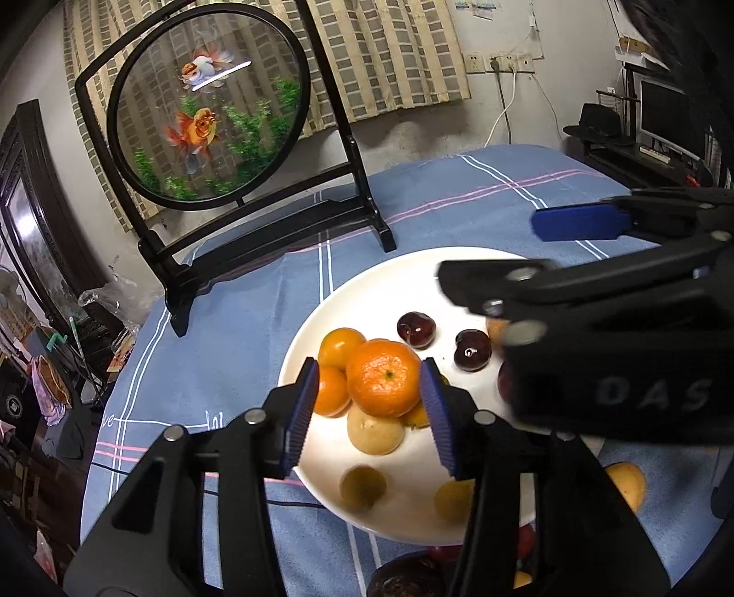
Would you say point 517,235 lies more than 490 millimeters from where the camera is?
No.
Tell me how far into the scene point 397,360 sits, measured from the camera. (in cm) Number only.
14.5
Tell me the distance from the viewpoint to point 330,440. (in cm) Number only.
18.3
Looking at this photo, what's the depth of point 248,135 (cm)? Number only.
30.1
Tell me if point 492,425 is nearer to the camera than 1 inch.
No.
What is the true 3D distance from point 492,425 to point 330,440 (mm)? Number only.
146
